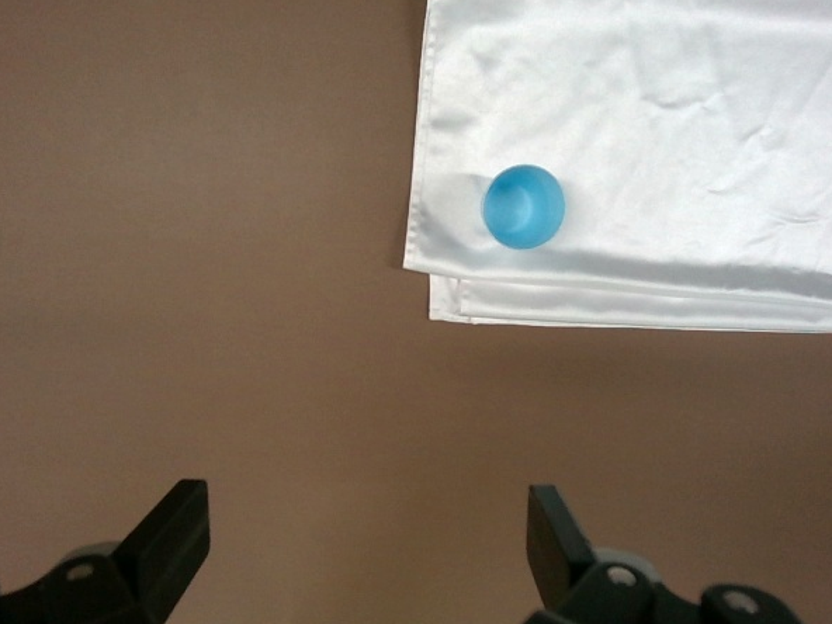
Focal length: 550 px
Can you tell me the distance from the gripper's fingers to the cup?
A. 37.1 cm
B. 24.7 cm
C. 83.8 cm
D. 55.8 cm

A

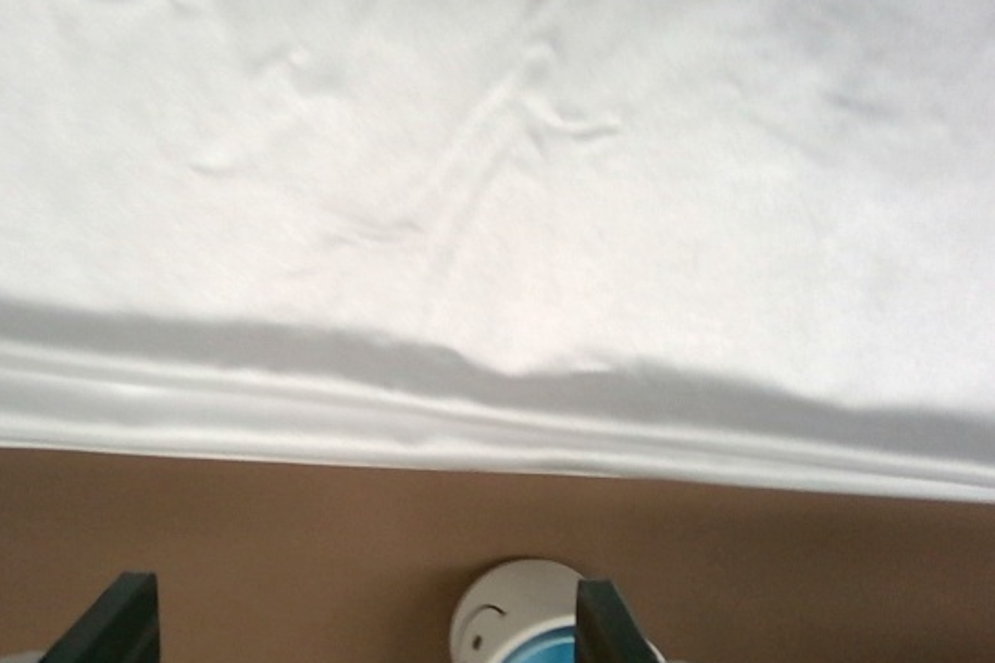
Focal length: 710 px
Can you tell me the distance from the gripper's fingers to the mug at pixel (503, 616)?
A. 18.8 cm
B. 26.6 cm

A

